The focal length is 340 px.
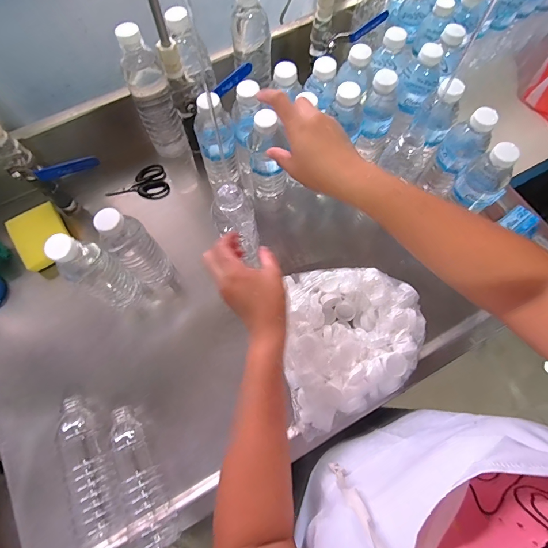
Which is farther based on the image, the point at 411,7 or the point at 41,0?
the point at 411,7

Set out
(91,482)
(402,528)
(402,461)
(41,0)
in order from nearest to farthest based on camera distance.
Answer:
(402,528) < (402,461) < (91,482) < (41,0)

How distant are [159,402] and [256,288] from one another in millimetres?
262

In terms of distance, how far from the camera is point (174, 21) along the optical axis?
1.545ft

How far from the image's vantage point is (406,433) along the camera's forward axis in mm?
362

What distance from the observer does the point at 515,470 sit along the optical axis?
0.671ft

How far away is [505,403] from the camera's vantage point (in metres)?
1.07

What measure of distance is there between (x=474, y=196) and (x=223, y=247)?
1.186ft

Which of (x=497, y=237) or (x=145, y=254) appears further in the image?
(x=145, y=254)

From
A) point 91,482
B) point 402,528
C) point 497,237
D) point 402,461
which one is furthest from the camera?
point 91,482

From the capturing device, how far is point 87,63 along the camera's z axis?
1.899 ft

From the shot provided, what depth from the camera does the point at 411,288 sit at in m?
0.48

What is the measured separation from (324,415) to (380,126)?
1.419ft

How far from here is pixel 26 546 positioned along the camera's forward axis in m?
0.44

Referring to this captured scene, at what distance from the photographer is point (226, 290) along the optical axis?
15.56 inches

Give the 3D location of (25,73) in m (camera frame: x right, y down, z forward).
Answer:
(-0.402, -0.324, 0.551)

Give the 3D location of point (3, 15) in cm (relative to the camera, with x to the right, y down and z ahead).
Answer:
(-39.9, -38.1, 50.1)

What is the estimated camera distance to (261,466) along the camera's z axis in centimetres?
33.3

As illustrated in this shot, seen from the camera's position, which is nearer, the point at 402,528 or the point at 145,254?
the point at 402,528

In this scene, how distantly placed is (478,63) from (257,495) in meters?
0.92

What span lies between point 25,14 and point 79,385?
0.56 metres

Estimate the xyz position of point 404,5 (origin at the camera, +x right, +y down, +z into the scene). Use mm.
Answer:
(248, -510, 647)

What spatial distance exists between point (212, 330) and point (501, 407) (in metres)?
1.02
